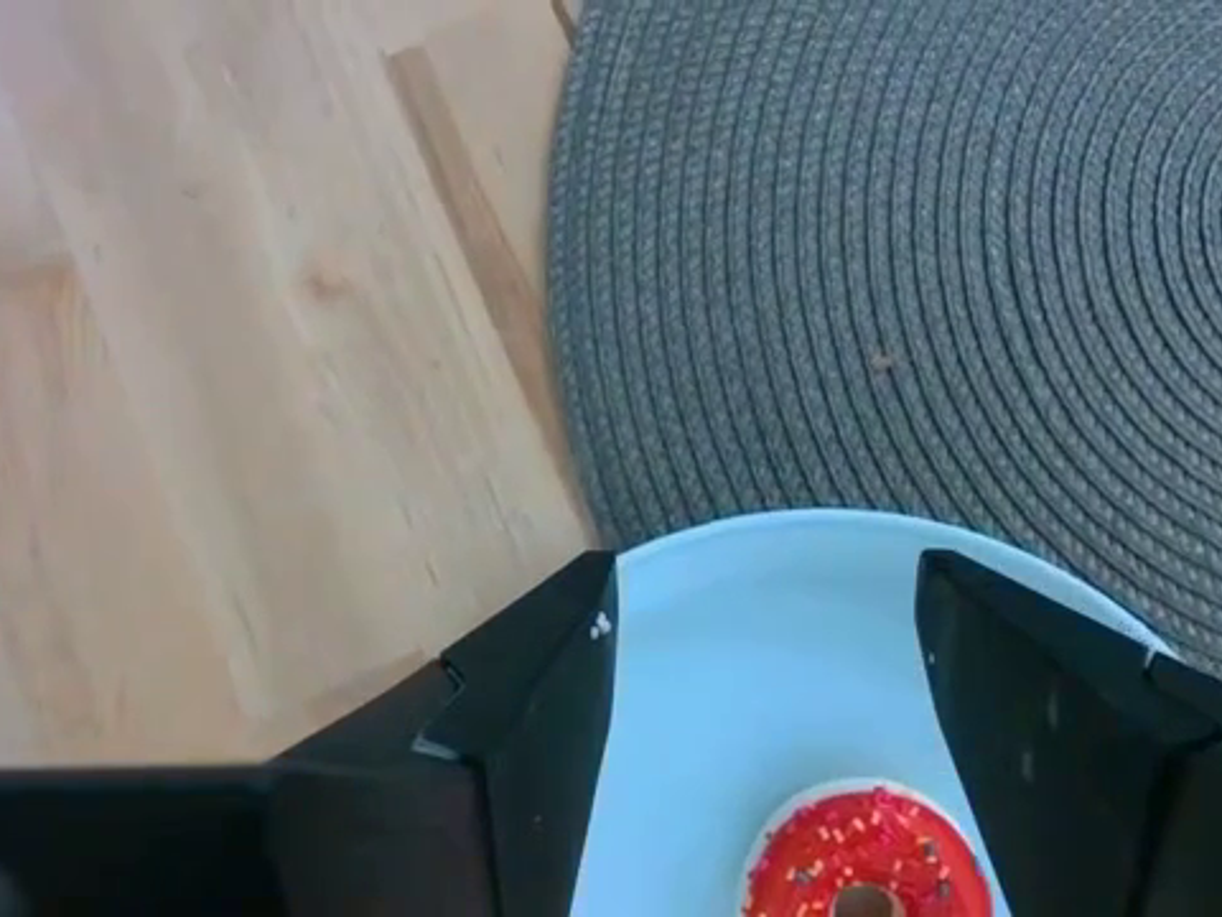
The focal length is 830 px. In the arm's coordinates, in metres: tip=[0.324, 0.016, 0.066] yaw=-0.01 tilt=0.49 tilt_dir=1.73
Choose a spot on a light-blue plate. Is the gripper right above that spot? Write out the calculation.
Light-blue plate: pixel (770, 678)
Going straight down, the gripper lands at: (782, 584)
Gap right in the picture ≈ -0.003 m
Gap up in the picture ≈ -0.020 m
Picture right, in the arm's axes = (cos(yaw), sin(yaw)) = (cos(-0.01), sin(-0.01)) = (1.000, -0.010)
Picture up, in the arm's axes = (-sin(yaw), cos(yaw)) = (0.010, 1.000)
Move = gap right * picture right + gap up * picture up = -0.003 * (1.000, -0.010) + (-0.020) * (0.010, 1.000) = (-0.003, -0.020) m
Goal = tip + move = (0.324, 0.016) + (-0.003, -0.020) = (0.321, -0.004) m
Length of the move = sqrt((-0.003)^2 + (-0.020)^2) = 0.02022 m
Lined up (within 0.02 m)? 0.02022 >= 0.02, so no
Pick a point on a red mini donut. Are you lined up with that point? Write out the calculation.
Red mini donut: pixel (859, 836)
Going straight down, the gripper lands at: (782, 584)
Gap right in the picture ≈ 0.014 m
Gap up in the picture ≈ -0.048 m
Picture right, in the arm's axes = (cos(yaw), sin(yaw)) = (cos(-0.01), sin(-0.01)) = (1.000, -0.010)
Picture up, in the arm's axes = (-sin(yaw), cos(yaw)) = (0.010, 1.000)
Move = gap right * picture right + gap up * picture up = 0.014 * (1.000, -0.010) + (-0.048) * (0.010, 1.000) = (0.014, -0.048) m
Goal = tip + move = (0.324, 0.016) + (0.014, -0.048) = (0.338, -0.032) m
Length of the move = sqrt(0.014^2 + (-0.048)^2) = 0.050 m
Lined up (within 0.02 m)? 0.050 >= 0.02, so no
